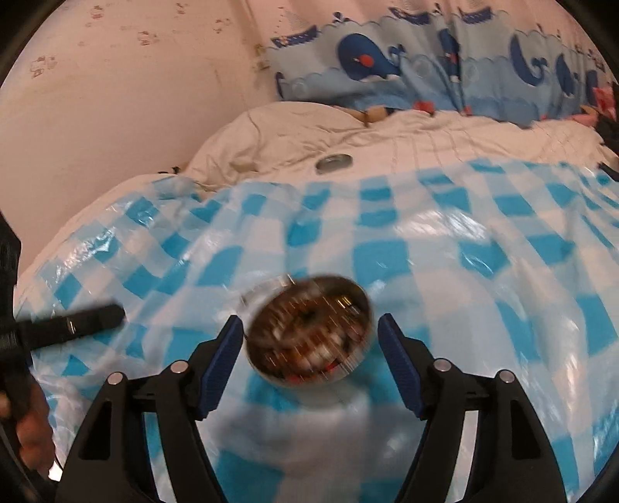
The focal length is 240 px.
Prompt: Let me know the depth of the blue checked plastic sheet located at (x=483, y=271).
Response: 183 millimeters.

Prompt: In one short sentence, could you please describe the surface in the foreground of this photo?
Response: The surface is covered with a shiny, wrinkled blue and white checked sheet.

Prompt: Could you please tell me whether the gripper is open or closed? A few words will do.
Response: The gripper is open.

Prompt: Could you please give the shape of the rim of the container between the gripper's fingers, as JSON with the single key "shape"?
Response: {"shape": "round"}

